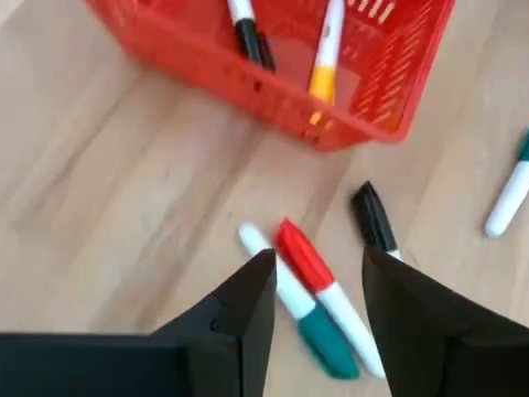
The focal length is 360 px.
Question: How would you describe where the teal cap at <303, 323> is, relative to the fingers, on all three gripper axes in m? Reply in plain English.
Answer: To get to the teal cap at <303, 323>: 0.000 metres to the left, 0.058 metres down and 0.041 metres forward.

Question: By how much should the gripper move forward to bring its tips level with the red cap at <305, 256> in m? Tell me briefly.
Answer: Roughly 0.056 metres ahead of the tips.

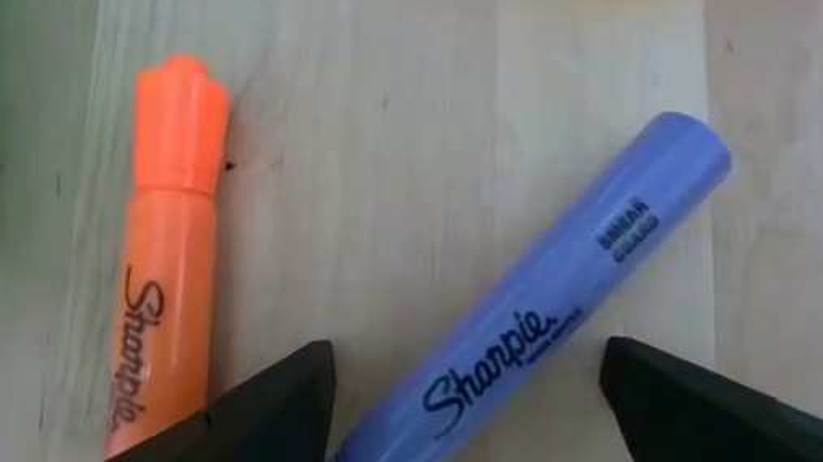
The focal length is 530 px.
Question: How would you describe where the orange marker at <163, 247> is, relative to the fingers, on all three gripper axes in m? Reply in plain English.
Answer: To get to the orange marker at <163, 247>: 0.056 metres to the left, 0.027 metres up and 0.008 metres back.

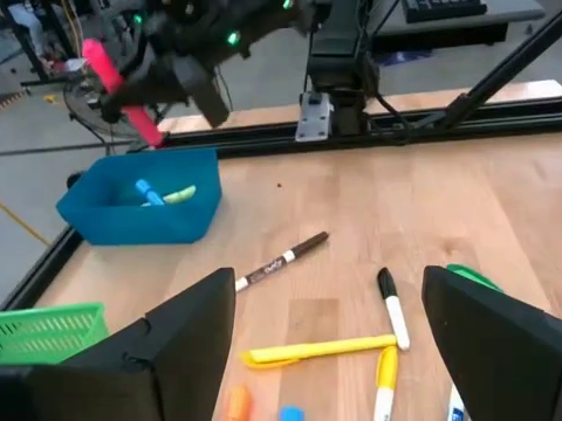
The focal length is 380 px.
Question: How would you describe where the pink marker at <101, 63> is, relative to the fingers, on all three gripper axes in m? Reply in plain English.
Answer: To get to the pink marker at <101, 63>: 0.178 metres to the left, 0.067 metres up and 0.259 metres forward.

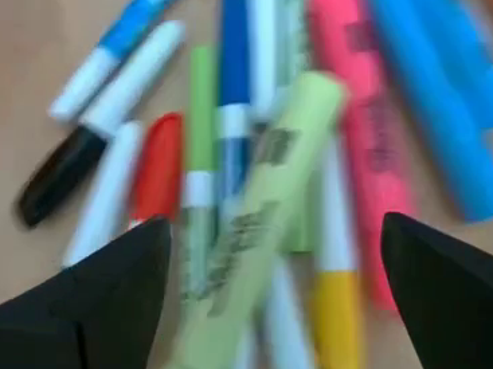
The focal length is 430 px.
Question: How would you describe where the pale yellow-green highlighter is, relative to the fingers, on all three gripper axes in m? Reply in plain English.
Answer: To get to the pale yellow-green highlighter: 0.005 metres to the left, 0.012 metres down and 0.013 metres forward.

